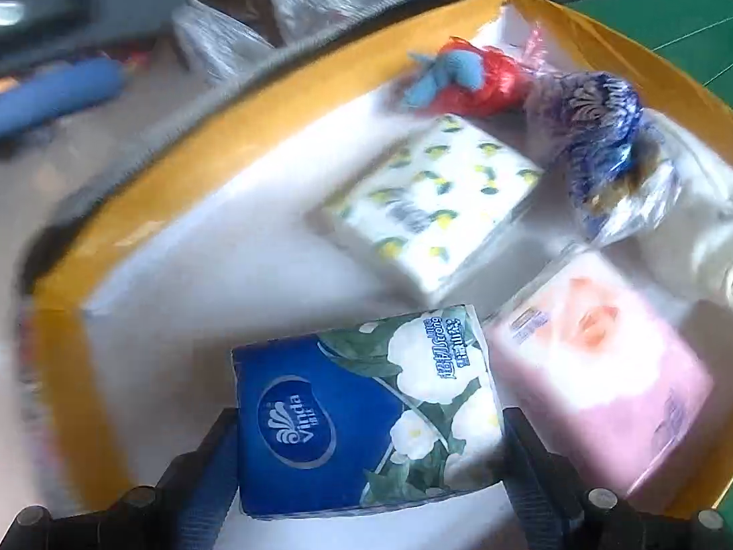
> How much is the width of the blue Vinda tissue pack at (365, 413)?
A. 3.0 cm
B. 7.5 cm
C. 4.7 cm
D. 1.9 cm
C
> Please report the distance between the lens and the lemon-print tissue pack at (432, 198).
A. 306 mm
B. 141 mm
B
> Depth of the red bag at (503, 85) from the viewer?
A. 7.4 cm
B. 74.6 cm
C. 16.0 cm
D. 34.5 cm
C
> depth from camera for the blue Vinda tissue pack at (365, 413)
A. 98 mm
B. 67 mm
A
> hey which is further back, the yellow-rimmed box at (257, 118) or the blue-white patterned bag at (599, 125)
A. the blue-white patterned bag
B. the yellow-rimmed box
B
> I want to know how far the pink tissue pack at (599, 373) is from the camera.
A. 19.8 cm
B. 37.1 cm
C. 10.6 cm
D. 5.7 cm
C
